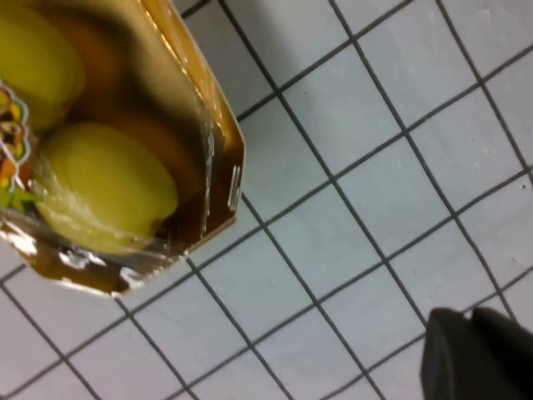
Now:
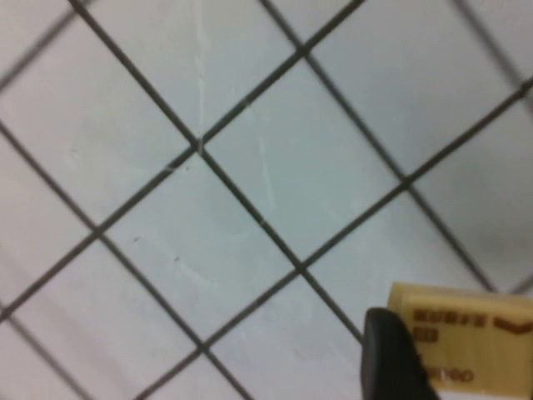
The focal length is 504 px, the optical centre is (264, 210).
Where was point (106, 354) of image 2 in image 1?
out of view
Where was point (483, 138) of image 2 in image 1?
out of view
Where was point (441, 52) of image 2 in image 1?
out of view
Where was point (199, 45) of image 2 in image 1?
out of view
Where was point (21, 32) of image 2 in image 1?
out of view
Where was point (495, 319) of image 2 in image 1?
out of view
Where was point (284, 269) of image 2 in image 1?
out of view
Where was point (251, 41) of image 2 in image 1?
out of view
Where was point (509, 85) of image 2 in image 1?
out of view
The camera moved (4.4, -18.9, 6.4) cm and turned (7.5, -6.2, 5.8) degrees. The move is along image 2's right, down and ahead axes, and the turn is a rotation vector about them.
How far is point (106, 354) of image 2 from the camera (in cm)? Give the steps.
Match in image 1: out of view, so can't triangulate
Depth ≈ 16.1 cm
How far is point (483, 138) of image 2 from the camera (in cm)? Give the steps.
Match in image 1: out of view, so can't triangulate
Depth ≈ 14.8 cm
